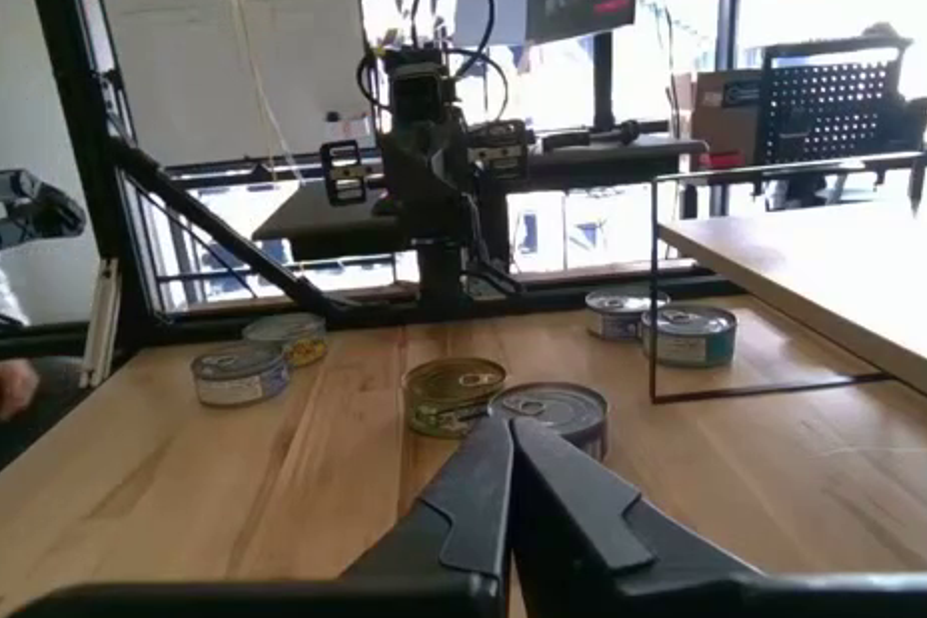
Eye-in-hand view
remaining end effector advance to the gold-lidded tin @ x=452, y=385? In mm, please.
375 millimeters
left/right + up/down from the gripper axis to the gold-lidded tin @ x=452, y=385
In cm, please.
left 1.4 centimeters, down 16.4 centimeters
